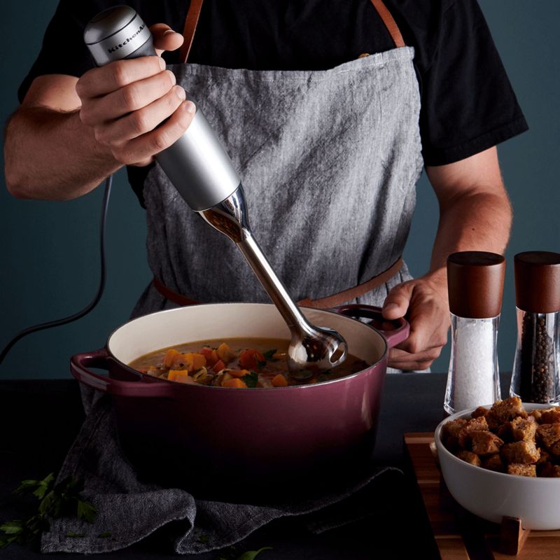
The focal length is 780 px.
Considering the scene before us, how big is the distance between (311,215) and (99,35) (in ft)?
2.27

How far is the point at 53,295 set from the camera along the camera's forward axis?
2.47 metres

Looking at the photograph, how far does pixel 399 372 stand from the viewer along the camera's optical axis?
146 cm

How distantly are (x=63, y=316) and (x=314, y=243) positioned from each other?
4.33 feet

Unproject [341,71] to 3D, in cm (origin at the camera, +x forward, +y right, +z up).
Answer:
(139, 11, 37)

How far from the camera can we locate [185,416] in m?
0.79

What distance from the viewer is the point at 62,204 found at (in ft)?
7.88

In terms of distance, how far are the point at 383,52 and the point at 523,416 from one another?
84cm

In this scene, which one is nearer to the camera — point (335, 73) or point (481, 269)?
point (481, 269)

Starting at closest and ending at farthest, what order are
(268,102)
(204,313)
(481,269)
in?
1. (481,269)
2. (204,313)
3. (268,102)

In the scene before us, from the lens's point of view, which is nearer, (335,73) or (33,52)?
(335,73)

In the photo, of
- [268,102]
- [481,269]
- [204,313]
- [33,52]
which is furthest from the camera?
[33,52]

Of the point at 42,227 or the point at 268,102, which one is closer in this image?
the point at 268,102

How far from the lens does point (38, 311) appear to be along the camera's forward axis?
97.7 inches

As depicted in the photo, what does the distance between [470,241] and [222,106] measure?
1.67 feet

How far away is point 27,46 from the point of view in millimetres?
2305

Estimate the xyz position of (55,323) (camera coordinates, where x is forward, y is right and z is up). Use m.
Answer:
(1.96, -0.56, -0.11)

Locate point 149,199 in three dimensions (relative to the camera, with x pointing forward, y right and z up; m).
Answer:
(1.45, -0.24, 0.15)

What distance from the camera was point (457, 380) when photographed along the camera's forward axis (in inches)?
37.7

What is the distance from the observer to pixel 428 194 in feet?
8.02

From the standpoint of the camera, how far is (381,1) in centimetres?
145

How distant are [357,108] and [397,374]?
19.4 inches

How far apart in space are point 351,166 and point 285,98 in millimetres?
167
